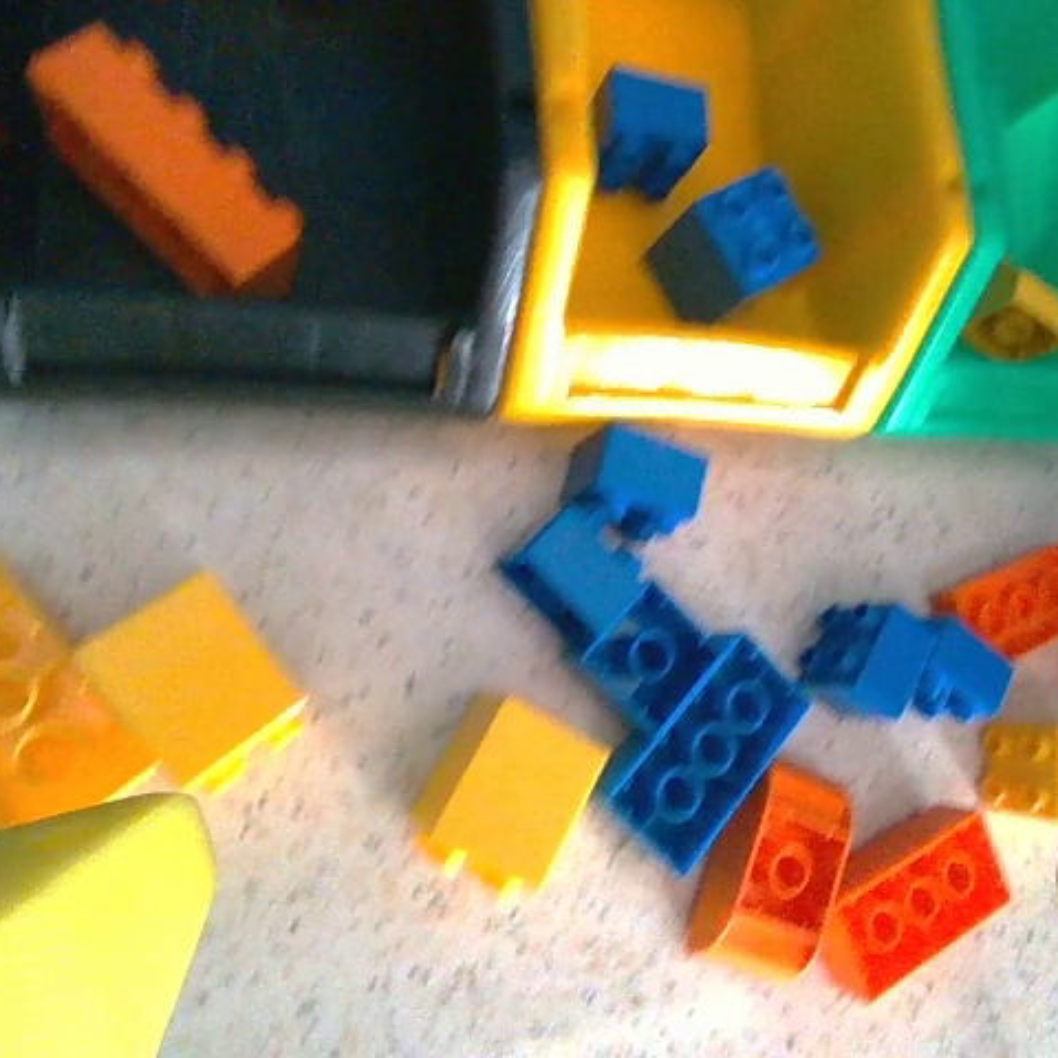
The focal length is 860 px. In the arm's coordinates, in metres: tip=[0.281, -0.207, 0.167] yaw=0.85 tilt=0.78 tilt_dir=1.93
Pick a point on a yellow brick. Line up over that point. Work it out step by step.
Yellow brick: pixel (1021, 318)
Going straight down, the gripper lands at: (393, 757)
Offset right in the picture ~ 0.212 m
Offset up in the picture ~ 0.153 m
Picture right, in the arm's axes = (cos(yaw), sin(yaw)) = (cos(0.85), sin(0.85)) = (0.660, 0.751)
Picture up, in the arm's axes = (-sin(yaw), cos(yaw)) = (-0.751, 0.660)
Move = offset right * picture right + offset up * picture up = 0.212 * (0.660, 0.751) + 0.153 * (-0.751, 0.660) = (0.025, 0.260) m
Goal = tip + move = (0.281, -0.207) + (0.025, 0.260) = (0.306, 0.053) m
Distance to move = sqrt(0.025**2 + 0.260**2) = 0.261 m
Lined up already (within 0.02 m)? 0.261 >= 0.02, so no
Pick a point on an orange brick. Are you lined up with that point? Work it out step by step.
Orange brick: pixel (164, 157)
Going straight down, the gripper lands at: (393, 757)
Offset right in the picture ~ -0.065 m
Offset up in the picture ~ 0.138 m
Picture right, in the arm's axes = (cos(yaw), sin(yaw)) = (cos(0.85), sin(0.85)) = (0.660, 0.751)
Picture up, in the arm's axes = (-sin(yaw), cos(yaw)) = (-0.751, 0.660)
Move = offset right * picture right + offset up * picture up = -0.065 * (0.660, 0.751) + 0.138 * (-0.751, 0.660) = (-0.147, 0.042) m
Goal = tip + move = (0.281, -0.207) + (-0.147, 0.042) = (0.134, -0.165) m
Distance to move = sqrt((-0.147)**2 + 0.042**2) = 0.153 m
Lined up (within 0.02 m)? 0.153 >= 0.02, so no
